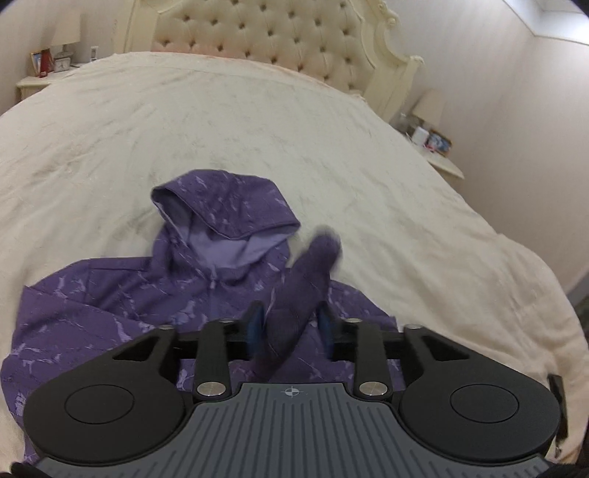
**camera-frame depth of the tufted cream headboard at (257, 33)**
1091 millimetres

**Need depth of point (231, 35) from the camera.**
1083 millimetres

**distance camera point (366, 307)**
357 millimetres

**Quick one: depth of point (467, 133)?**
1466 millimetres

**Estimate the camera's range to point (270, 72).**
1103 millimetres

